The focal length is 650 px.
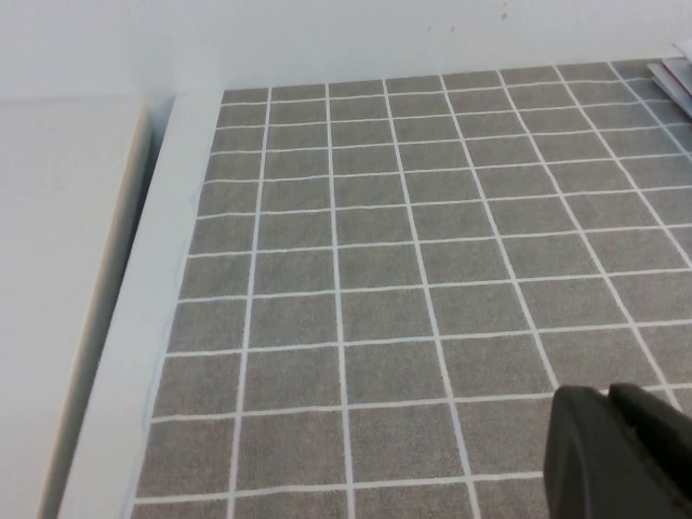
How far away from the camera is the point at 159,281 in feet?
1.248

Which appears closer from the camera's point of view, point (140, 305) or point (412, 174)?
point (140, 305)

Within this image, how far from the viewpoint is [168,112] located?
0.571 metres

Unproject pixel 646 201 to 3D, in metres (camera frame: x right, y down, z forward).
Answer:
(0.189, -0.041, 0.410)

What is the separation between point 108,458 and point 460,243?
0.729 ft

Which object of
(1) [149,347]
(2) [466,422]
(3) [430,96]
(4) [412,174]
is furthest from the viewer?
(3) [430,96]

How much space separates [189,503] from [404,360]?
0.387ft

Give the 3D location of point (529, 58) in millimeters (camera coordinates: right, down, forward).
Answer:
(162, -182, 570)

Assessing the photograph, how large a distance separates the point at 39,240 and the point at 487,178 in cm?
29.4

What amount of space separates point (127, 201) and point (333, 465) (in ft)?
0.888

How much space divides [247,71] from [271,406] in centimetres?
34.7

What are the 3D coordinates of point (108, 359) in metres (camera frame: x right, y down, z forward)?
(-0.119, 0.047, 0.336)

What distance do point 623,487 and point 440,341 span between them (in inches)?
9.90

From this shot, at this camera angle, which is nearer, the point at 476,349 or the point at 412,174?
the point at 476,349

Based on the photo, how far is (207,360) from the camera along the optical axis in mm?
330

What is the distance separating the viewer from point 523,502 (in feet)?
0.854

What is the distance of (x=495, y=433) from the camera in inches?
11.25

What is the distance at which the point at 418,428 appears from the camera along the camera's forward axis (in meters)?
0.290

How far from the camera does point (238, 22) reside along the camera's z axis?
1.739 ft

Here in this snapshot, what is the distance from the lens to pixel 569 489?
0.098 meters

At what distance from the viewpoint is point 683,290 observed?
34.7 centimetres

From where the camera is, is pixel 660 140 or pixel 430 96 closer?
pixel 660 140

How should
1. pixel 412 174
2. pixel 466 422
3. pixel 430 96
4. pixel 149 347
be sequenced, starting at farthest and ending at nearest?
pixel 430 96
pixel 412 174
pixel 149 347
pixel 466 422
